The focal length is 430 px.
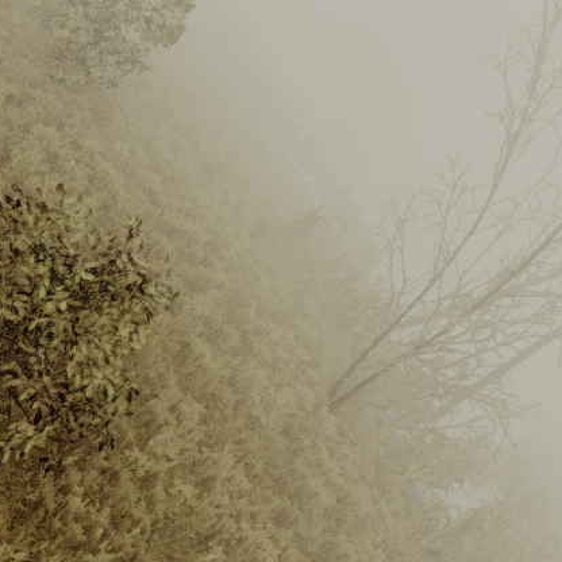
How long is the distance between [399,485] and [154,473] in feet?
21.4

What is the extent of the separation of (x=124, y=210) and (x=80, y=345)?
4.71 meters

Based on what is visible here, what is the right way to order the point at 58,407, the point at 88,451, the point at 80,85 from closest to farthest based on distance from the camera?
1. the point at 58,407
2. the point at 88,451
3. the point at 80,85

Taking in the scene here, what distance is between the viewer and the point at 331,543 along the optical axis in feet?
24.8

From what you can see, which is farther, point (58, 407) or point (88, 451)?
point (88, 451)

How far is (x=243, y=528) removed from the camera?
577 centimetres

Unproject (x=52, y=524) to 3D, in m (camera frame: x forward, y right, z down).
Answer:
(4.30, -2.13, 2.25)

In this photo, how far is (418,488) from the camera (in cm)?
1215

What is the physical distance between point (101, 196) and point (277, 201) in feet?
29.9

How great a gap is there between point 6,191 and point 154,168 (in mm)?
4869

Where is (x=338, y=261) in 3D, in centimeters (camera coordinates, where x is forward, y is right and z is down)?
(1510, 204, -74)

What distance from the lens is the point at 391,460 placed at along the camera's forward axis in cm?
1139

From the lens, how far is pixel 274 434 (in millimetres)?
7321

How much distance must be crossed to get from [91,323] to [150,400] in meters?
2.19

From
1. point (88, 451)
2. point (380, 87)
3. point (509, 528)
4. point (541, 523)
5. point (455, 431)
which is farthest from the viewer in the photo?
point (380, 87)

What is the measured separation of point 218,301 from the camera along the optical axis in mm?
9370

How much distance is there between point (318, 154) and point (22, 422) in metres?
25.1

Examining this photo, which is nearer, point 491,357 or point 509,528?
point 509,528

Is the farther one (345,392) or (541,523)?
(541,523)

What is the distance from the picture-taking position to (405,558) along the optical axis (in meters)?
8.50
